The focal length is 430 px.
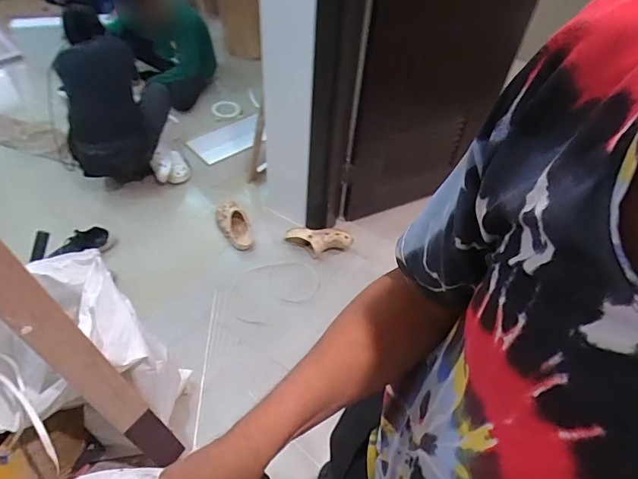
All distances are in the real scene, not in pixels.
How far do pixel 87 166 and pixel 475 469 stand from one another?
181.2 cm

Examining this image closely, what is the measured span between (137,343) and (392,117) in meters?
1.156

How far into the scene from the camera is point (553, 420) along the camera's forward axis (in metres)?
0.218

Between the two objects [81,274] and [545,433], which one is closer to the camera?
[545,433]

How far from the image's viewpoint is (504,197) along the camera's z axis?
0.831ft

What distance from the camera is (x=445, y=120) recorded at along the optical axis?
172.1 centimetres

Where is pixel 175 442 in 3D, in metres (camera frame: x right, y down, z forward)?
(-0.407, 0.574, 1.204)

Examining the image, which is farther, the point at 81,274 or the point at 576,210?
the point at 81,274

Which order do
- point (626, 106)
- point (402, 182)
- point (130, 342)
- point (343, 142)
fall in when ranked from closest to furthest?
point (626, 106)
point (130, 342)
point (343, 142)
point (402, 182)

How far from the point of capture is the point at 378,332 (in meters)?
0.389

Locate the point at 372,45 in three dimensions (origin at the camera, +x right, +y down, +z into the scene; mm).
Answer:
(172, -625, 1371)

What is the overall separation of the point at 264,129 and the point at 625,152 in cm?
177.9

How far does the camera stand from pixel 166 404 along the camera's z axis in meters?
1.176

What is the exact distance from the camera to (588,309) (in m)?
0.192

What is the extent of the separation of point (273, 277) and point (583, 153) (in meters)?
1.487

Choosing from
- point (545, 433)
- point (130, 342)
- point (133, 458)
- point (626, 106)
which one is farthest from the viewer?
point (133, 458)

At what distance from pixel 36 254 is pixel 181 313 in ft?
1.878

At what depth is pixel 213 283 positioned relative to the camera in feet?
5.061

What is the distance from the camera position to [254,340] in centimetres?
151.0

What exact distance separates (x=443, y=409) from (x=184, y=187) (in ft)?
5.972

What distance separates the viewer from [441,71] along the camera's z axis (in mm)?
1506

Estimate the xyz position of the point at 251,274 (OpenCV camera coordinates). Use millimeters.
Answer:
(-259, 133, 1644)

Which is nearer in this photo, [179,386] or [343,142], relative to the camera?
[179,386]
